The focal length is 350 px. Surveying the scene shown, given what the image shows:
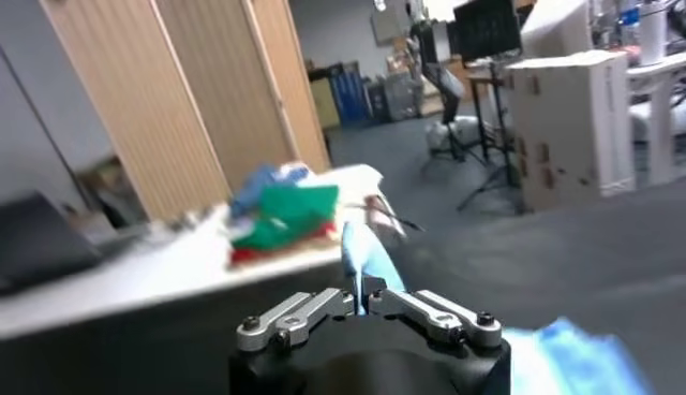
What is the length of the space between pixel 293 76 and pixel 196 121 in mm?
664

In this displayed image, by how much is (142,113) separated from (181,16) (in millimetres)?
566

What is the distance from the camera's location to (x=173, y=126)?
2018mm

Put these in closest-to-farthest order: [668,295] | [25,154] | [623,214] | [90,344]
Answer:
[668,295] < [623,214] < [90,344] < [25,154]

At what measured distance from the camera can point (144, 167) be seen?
197.7cm

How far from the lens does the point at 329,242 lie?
66.0cm

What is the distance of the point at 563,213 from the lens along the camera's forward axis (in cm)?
53.2

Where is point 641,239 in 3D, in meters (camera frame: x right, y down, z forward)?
(0.367, 0.051, 0.429)

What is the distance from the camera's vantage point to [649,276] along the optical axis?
0.376 meters

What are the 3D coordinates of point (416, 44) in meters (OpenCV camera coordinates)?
(0.622, -1.310, 2.995)

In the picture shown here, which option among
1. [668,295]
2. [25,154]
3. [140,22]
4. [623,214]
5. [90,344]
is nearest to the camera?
[668,295]

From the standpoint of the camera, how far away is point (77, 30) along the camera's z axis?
5.703 feet

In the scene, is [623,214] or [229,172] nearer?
[623,214]

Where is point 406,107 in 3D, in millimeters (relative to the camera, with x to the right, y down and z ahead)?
(1084, -1550, 6044)

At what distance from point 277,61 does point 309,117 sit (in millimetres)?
469

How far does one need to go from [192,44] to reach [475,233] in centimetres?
195.9

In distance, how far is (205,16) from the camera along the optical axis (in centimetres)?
187.6

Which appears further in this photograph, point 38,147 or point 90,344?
point 38,147

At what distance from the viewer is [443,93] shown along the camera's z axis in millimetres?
3548

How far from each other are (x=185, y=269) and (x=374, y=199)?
462mm

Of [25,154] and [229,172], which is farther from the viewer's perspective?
[25,154]

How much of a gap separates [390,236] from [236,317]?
0.329 meters

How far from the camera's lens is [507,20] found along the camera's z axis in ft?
6.133
